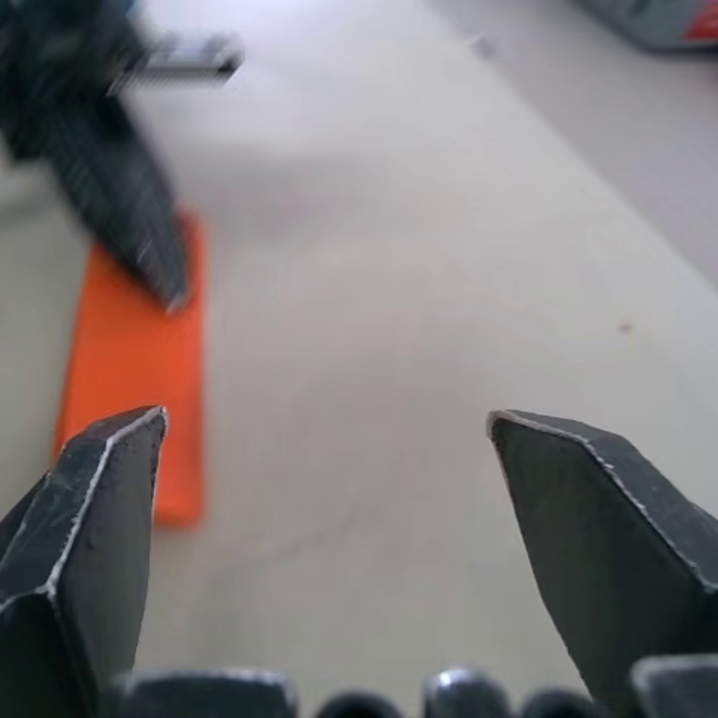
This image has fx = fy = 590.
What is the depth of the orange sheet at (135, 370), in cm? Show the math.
True size ≈ 3.7 cm
Edges: (67, 369), (202, 371)
Apparent size = √((202 − 67)² + (371 − 369)²) = 135 px
Depth = focal length × true size / apparent size = 590 × 3.7 / 135 = 16.2 cm
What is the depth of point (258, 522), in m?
0.147
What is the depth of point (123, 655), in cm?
7.1
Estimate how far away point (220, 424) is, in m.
0.163
